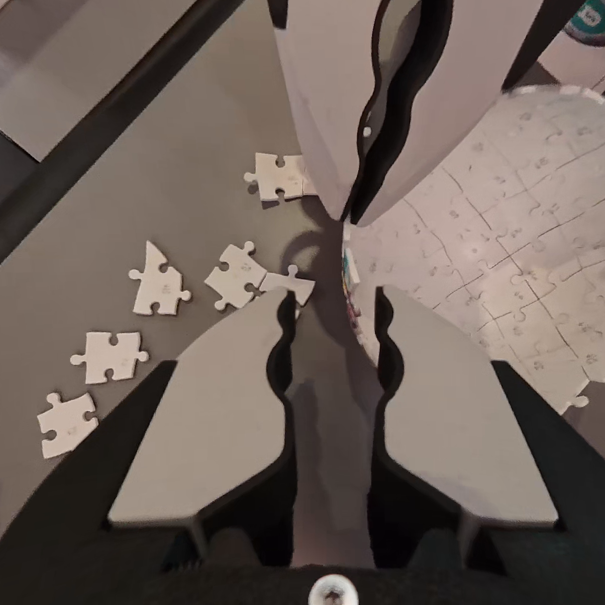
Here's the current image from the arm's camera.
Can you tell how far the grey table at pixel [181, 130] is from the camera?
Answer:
approx. 25.3 cm
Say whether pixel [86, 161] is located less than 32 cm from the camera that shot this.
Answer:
yes
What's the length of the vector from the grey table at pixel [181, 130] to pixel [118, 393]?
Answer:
approx. 15.6 cm
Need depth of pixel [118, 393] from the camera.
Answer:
approx. 23.0 cm
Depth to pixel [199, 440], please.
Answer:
approx. 7.5 cm
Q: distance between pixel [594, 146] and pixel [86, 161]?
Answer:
approx. 26.0 cm
